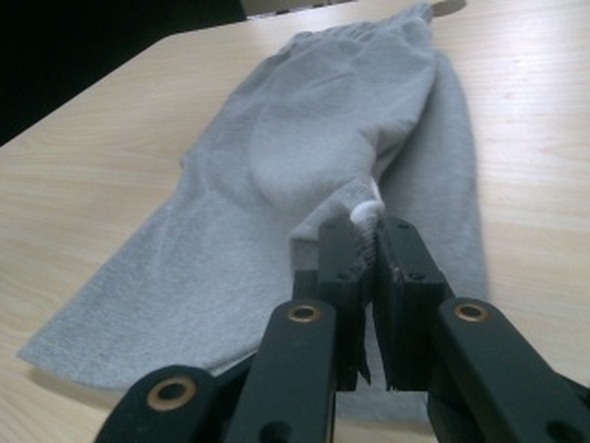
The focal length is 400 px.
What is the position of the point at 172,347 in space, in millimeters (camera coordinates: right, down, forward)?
(-63, 66, 214)

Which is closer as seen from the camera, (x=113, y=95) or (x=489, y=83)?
(x=489, y=83)

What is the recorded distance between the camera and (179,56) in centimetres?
60.2

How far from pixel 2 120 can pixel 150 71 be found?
319mm

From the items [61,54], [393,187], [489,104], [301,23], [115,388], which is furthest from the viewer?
[61,54]

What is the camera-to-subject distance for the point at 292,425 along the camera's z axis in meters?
0.049

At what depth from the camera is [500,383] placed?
0.053m

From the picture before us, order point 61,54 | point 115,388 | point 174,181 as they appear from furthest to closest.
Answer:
point 61,54, point 174,181, point 115,388

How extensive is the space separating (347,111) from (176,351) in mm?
185

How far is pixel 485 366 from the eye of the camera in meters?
0.056

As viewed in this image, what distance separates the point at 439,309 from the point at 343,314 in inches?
0.75

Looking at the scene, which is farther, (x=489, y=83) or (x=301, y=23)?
(x=301, y=23)

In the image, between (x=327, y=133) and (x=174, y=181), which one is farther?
(x=174, y=181)

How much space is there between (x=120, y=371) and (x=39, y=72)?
2.434 ft

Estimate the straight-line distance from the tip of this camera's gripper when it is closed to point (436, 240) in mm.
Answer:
104

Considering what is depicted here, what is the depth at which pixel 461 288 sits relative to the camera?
178 mm

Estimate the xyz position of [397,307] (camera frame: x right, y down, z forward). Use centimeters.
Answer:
(2.0, 1.7, 7.7)

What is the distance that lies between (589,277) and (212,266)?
0.198m

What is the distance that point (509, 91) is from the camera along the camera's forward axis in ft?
0.924

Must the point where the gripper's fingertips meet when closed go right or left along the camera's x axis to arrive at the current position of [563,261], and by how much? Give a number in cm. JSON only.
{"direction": "right", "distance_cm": 10.8}

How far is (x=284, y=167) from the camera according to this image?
25.1 cm

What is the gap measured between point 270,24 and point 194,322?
49.4cm

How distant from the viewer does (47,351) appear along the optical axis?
0.240 m

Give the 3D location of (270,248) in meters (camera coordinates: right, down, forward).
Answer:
(-0.014, 0.016, 0.241)

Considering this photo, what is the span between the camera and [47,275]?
0.309 meters

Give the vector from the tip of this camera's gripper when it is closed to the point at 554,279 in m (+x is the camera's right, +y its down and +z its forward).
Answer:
(0.100, 0.020, 0.061)

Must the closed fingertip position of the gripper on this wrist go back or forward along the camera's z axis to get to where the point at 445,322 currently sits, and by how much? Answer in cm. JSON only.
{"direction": "back", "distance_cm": 4.3}
